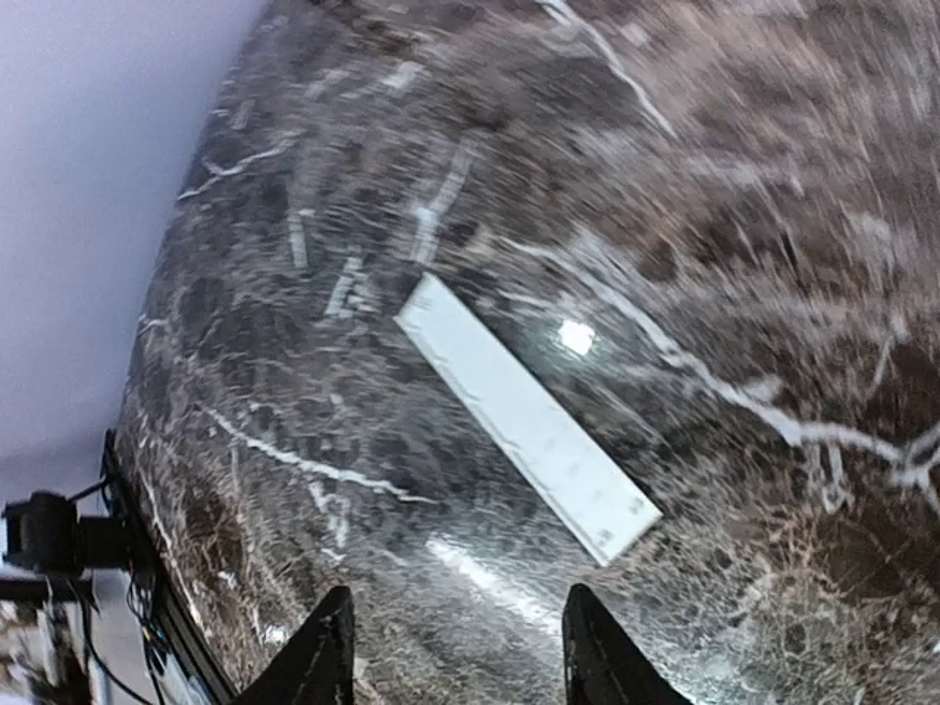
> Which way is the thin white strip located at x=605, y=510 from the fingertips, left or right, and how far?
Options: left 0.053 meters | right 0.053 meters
right 0.053 meters
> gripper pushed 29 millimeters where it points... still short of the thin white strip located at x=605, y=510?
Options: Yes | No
Yes
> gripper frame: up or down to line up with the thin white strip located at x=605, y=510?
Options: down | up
down
